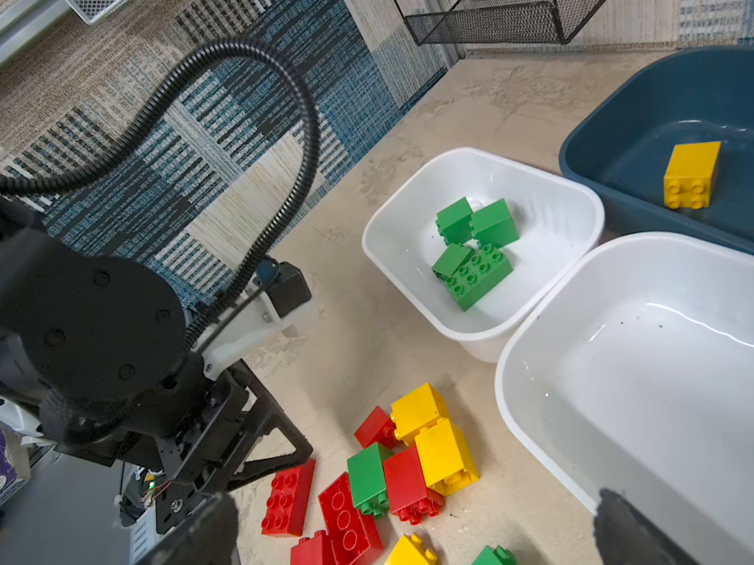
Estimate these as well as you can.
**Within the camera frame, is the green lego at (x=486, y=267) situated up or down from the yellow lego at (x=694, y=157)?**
down

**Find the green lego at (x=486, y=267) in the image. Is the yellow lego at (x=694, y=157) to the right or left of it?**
right

